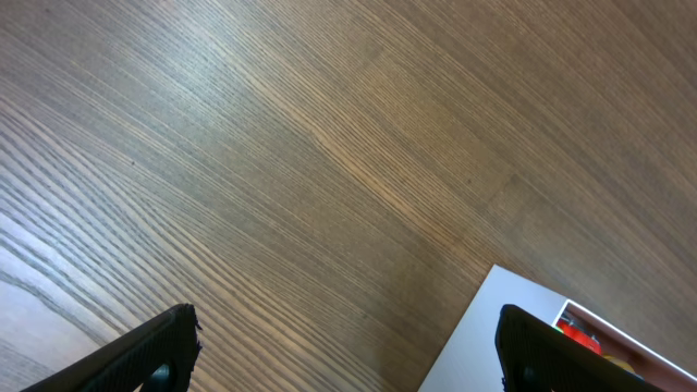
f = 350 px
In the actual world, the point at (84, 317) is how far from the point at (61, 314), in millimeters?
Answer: 17 millimeters
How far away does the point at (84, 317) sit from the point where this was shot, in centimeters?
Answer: 27.6 centimeters
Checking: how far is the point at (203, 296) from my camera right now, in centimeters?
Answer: 28.9 centimeters
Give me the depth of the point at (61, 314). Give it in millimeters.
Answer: 274 millimeters
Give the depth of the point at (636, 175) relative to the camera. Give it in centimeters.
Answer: 34.8 centimeters
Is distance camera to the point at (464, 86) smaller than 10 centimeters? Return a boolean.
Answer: false
